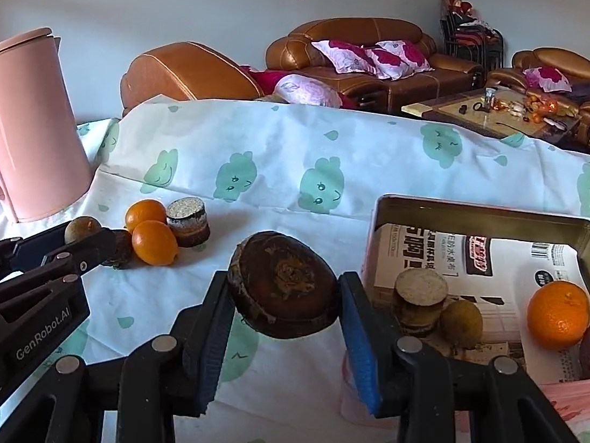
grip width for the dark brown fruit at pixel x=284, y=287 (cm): 3.5
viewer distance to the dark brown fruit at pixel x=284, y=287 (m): 0.106
